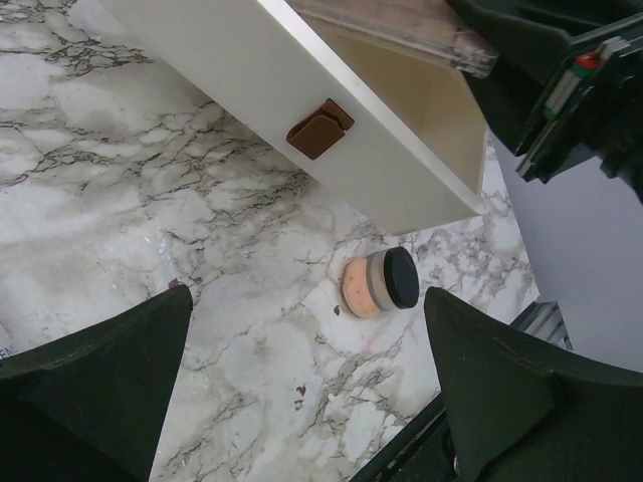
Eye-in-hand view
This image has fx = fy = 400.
- how far away is the spot at pixel <401, 403> from the camera in this shot
[1] 25 centimeters
[2] 40 centimeters
[3] 9 centimeters
[4] 15 centimeters
- [2] 40 centimeters
- Find the distance between the spot at pixel <160, 215> and the camera.
[1] 28 centimeters
[2] 59 centimeters
[3] 123 centimeters
- [1] 28 centimeters
- I want to know how far the spot at pixel <32, 98> is from the camera.
[1] 14 centimeters
[2] 24 centimeters
- [2] 24 centimeters
